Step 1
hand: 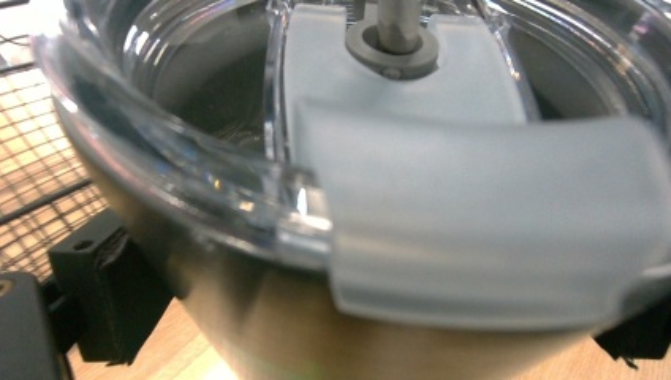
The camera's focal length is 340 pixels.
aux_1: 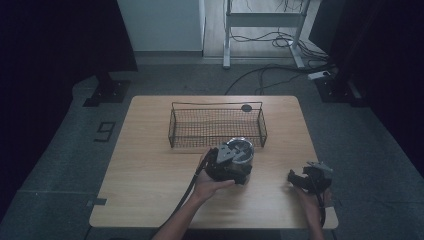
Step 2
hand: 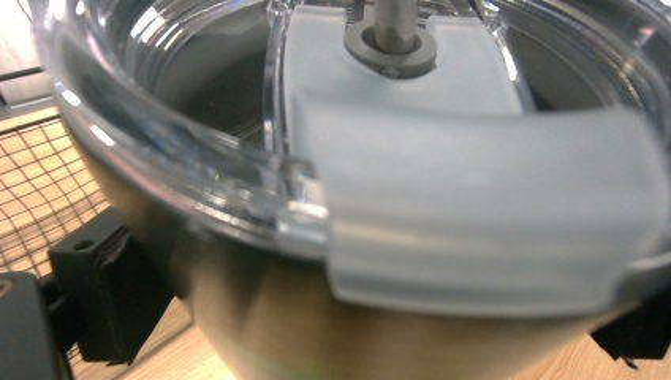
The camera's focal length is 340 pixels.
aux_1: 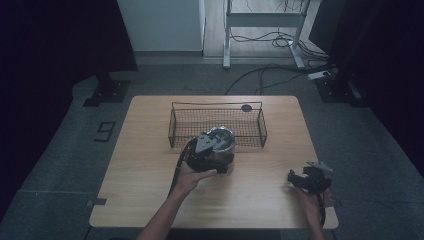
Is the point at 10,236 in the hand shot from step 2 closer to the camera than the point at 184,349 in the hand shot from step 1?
no
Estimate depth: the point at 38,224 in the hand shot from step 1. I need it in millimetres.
around 239 mm
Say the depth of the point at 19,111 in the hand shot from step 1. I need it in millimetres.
around 315 mm
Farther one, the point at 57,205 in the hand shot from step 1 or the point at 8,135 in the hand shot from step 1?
the point at 8,135 in the hand shot from step 1
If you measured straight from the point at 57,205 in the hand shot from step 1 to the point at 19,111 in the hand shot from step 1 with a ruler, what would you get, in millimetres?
around 137 mm
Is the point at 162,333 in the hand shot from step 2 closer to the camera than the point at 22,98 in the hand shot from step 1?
yes
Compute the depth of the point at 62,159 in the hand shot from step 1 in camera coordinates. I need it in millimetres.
around 283 mm
